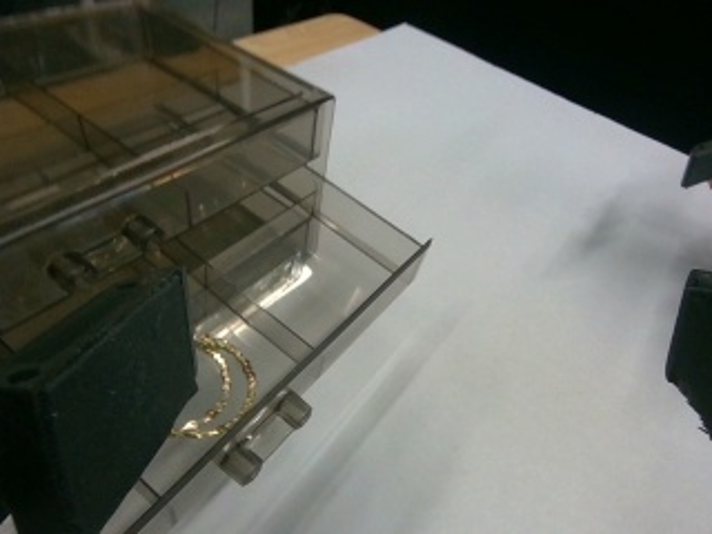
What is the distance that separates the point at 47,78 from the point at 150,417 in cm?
23.2

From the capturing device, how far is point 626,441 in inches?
9.43

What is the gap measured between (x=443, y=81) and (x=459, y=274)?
269mm

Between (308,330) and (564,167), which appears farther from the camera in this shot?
(564,167)

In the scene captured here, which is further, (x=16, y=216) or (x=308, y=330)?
(x=308, y=330)

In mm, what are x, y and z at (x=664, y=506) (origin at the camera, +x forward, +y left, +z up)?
(219, -146, -114)

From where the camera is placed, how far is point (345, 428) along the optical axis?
0.223 metres

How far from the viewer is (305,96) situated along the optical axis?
8.46 inches

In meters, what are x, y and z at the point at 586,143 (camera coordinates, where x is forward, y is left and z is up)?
(0.446, -0.220, 0.118)

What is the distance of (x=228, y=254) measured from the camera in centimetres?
22.1

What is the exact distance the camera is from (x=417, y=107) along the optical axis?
43.9 centimetres

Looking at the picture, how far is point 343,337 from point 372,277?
100mm

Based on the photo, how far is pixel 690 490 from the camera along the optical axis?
226mm

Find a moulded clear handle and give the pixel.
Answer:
(261,437)

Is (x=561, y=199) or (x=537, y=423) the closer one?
(x=537, y=423)

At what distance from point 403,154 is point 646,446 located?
25.8 centimetres

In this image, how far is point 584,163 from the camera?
420mm

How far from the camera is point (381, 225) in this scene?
0.758ft
